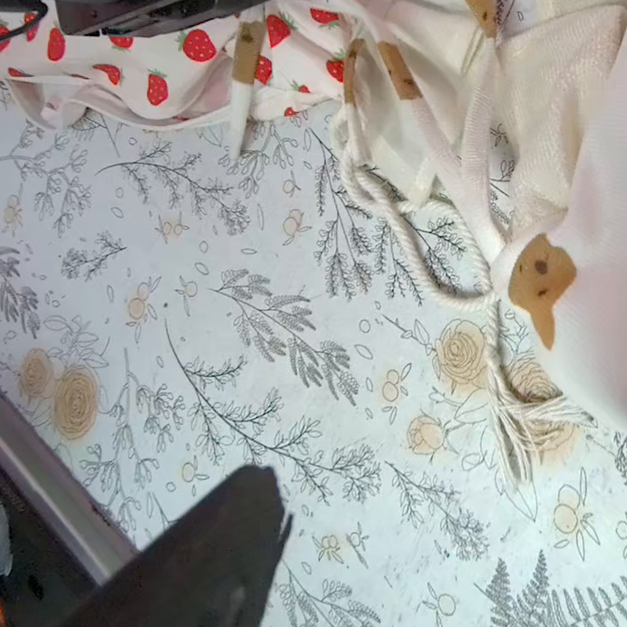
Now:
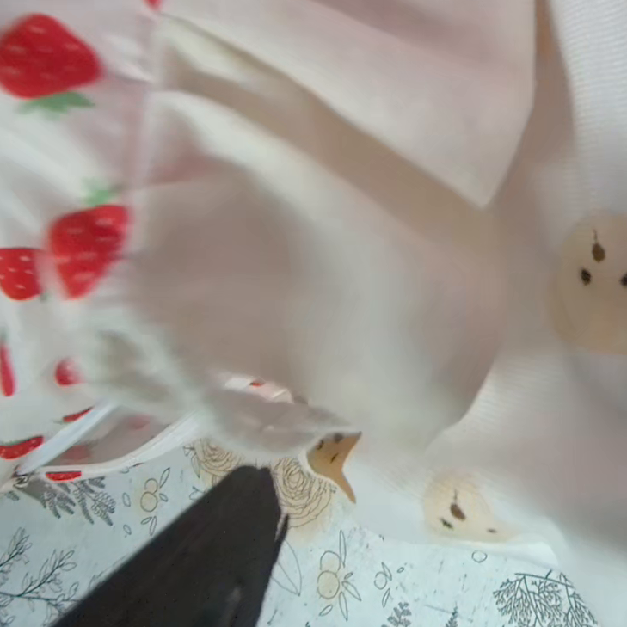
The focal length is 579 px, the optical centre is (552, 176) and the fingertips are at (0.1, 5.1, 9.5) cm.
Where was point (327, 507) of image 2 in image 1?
[568, 440]
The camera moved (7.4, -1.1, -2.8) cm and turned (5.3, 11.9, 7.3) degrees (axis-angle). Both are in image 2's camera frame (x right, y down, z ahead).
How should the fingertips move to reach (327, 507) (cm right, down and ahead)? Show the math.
Match in image 1: (568, 440)
Lens distortion: small
Without the rotation = (568, 440) rotated by (-5.3, -11.9, -7.3) degrees = (484, 514)
Disparity in x = 484 - 327 = 157 px
Pixels from centre = 484 - 552 = -68 px
Depth = (focal length × move right - pixels from centre × move ahead) / disparity = (579 × 7.4 - (-68) × (-2.8)) / 157 = (4284.6 - 190.4) / 157 = 4094.2 / 157 = 26.1 cm
Right of the camera ≈ -10.2 cm
Down from the camera ≈ 13.9 cm
Offset = (right, down, depth) - fingertips = (-10.2, 13.9, 26.1) - (0.1, 5.1, 9.5) = (-10.3, 8.8, 16.6) cm
Between the fingers? no
